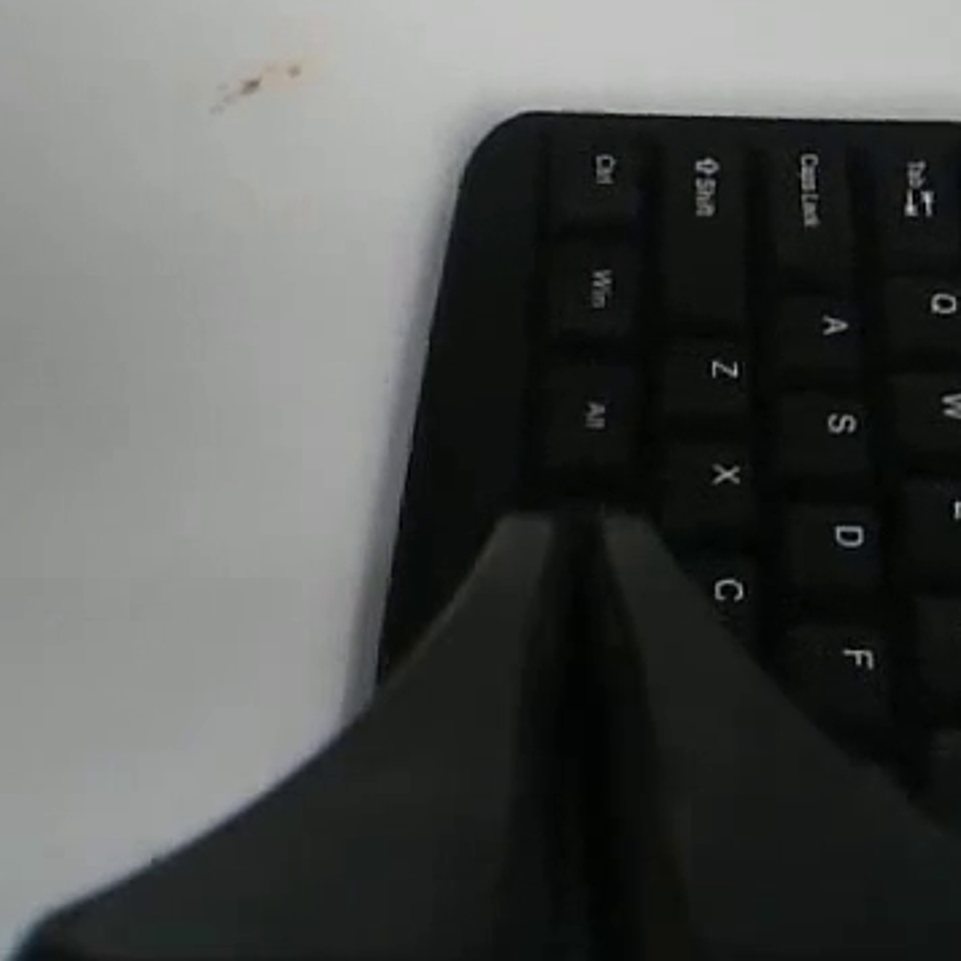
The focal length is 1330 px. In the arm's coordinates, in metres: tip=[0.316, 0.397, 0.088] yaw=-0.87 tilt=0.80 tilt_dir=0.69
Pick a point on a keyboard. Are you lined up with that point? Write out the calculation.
Keyboard: pixel (924, 381)
Going straight down, the gripper lands at: (552, 793)
Offset right in the picture ≈ 0.061 m
Offset up in the picture ≈ 0.064 m
Picture right, in the arm's axes = (cos(yaw), sin(yaw)) = (cos(-0.87), sin(-0.87)) = (0.645, -0.764)
Picture up, in the arm's axes = (-sin(yaw), cos(yaw)) = (0.764, 0.645)
Move = offset right · picture right + offset up · picture up = 0.061 · (0.645, -0.764) + 0.064 · (0.764, 0.645) = (0.088, -0.005) m
Goal = tip + move = (0.316, 0.397) + (0.088, -0.005) = (0.404, 0.392) m
Length of the move = √(0.088² + (-0.005)²) = 0.088 m
Lined up (within 0.02 m)? 0.088 ≥ 0.02, so no
